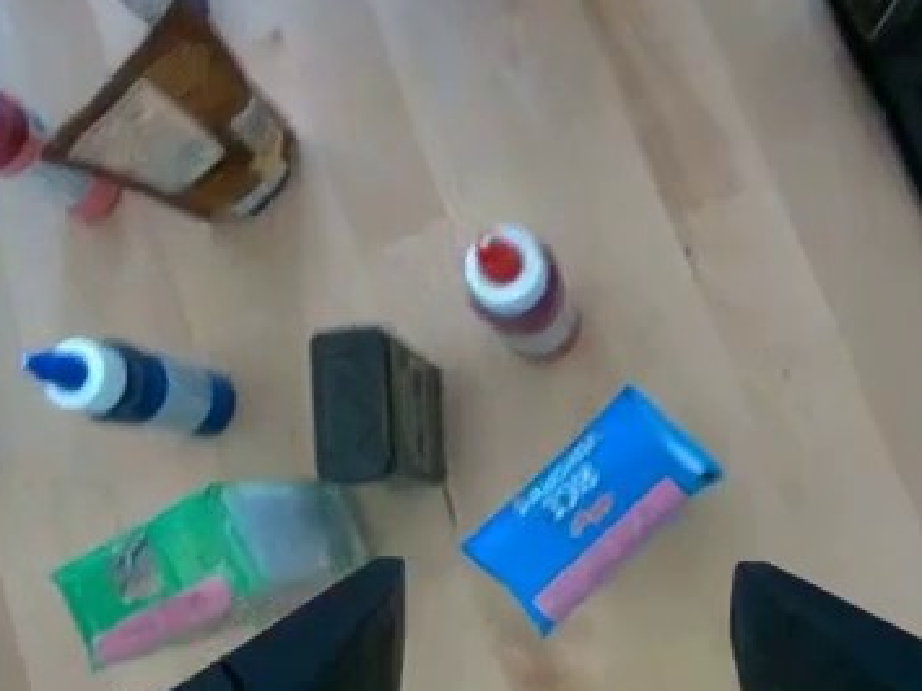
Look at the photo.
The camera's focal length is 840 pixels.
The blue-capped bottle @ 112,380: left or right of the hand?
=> left
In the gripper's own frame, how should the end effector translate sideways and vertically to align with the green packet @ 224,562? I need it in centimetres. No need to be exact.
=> left: 10 cm; down: 7 cm
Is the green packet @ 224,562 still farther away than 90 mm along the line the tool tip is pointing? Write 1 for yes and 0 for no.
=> 1
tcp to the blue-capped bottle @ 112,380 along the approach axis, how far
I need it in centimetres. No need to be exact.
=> around 22 cm
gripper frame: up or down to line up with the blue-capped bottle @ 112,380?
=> down
